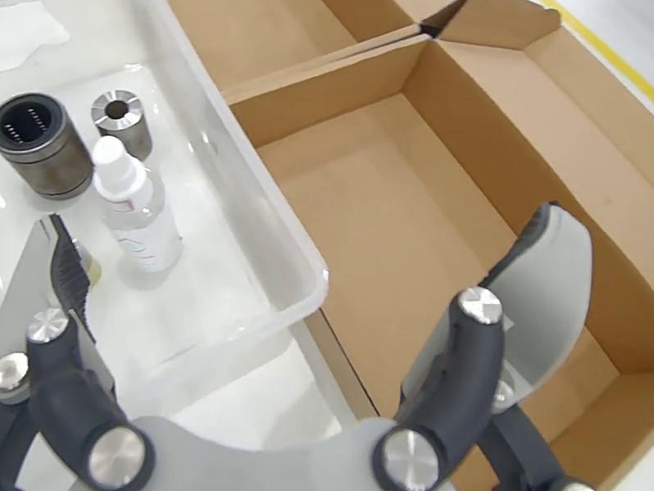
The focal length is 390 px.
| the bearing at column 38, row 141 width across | 4.9 centimetres |
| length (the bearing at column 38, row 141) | 8.3 centimetres |
